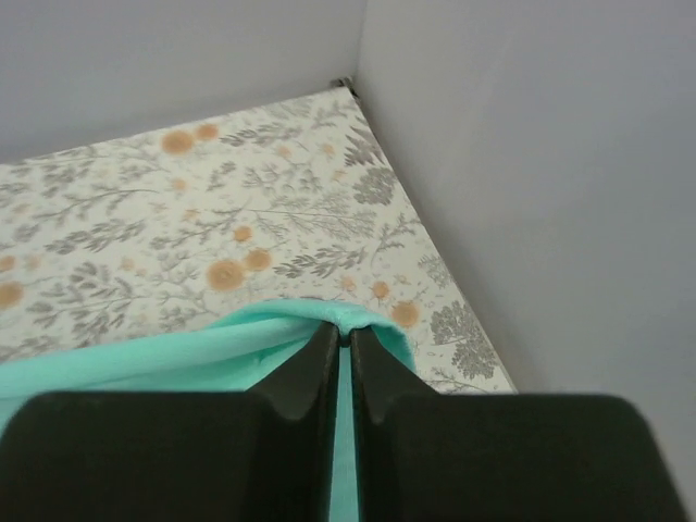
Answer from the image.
Right now, the teal cloth located at (245, 343) is 36 millimeters from the gripper tips.
